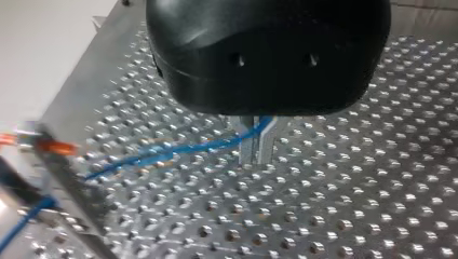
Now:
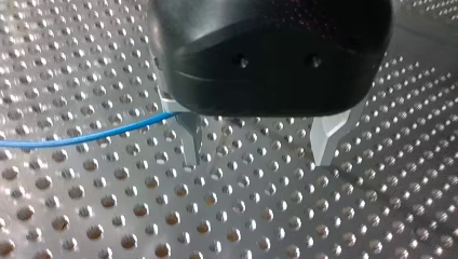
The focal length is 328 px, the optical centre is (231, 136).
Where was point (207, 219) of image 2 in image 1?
out of view
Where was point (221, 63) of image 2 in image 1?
on the gripper
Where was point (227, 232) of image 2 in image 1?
out of view
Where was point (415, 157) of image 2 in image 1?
out of view
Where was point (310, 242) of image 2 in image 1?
out of view
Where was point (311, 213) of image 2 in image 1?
out of view
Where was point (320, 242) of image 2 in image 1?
out of view
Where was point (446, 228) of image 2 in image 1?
out of view
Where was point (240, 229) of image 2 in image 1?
out of view
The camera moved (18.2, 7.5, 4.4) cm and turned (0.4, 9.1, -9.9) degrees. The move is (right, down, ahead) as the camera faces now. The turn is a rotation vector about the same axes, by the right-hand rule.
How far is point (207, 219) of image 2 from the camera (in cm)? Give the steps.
Same point in image 1: out of view, so can't triangulate
Estimated depth ~ 21.4 cm
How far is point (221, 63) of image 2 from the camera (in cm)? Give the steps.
Same point in image 1: it moves with the camera, so can't triangulate
Estimated depth ~ 7.7 cm
